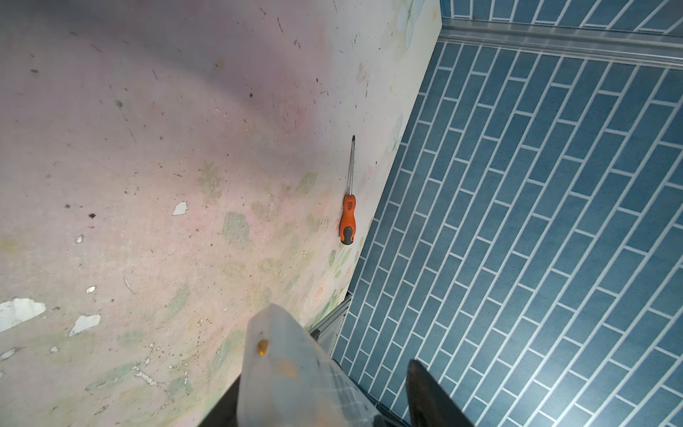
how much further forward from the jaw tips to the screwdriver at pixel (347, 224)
366 millimeters
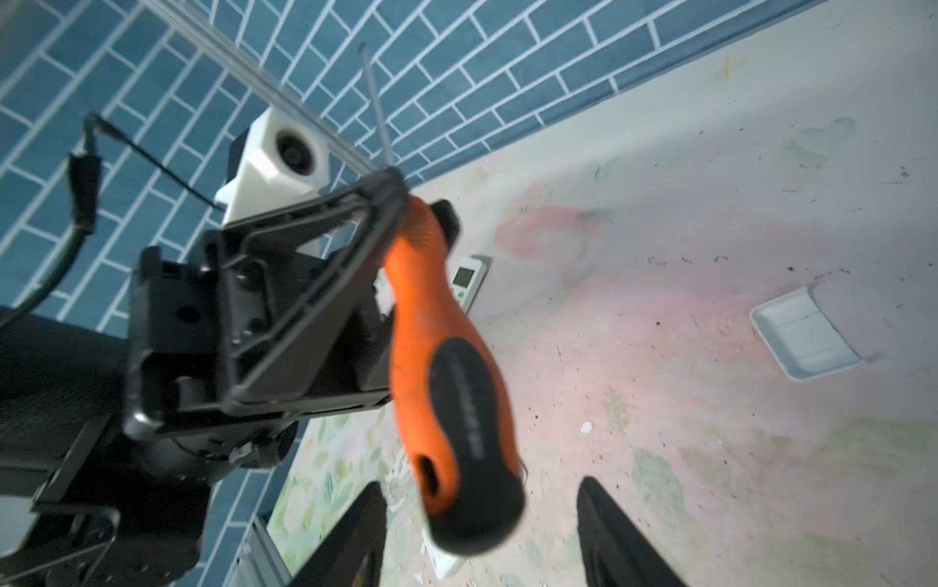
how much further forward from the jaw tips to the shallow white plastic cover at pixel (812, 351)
119 millimeters
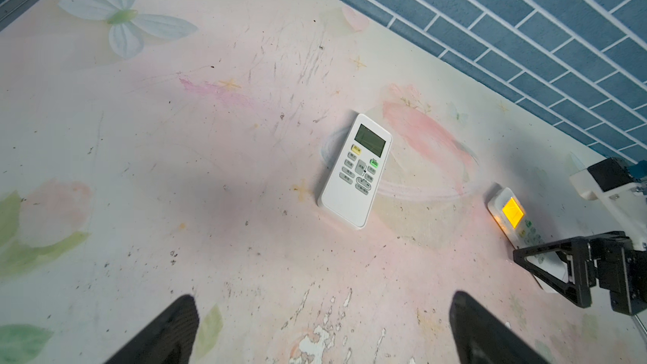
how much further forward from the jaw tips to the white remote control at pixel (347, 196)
164 millimeters
